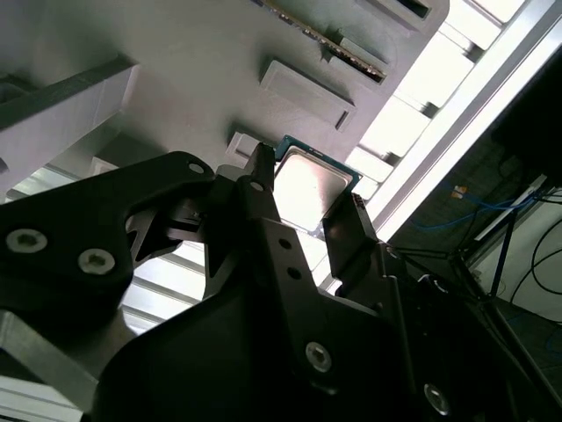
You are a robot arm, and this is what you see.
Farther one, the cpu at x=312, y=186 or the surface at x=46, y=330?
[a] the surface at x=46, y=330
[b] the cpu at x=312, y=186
b
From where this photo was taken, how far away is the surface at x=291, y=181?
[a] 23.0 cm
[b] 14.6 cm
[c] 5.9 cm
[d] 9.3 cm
b
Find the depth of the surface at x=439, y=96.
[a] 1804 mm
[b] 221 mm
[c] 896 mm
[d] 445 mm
b
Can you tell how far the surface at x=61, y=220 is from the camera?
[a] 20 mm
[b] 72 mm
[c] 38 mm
b
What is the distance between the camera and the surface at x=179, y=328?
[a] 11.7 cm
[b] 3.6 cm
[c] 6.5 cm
c
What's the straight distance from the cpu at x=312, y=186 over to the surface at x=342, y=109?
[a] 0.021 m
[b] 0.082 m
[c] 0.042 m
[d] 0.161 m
b
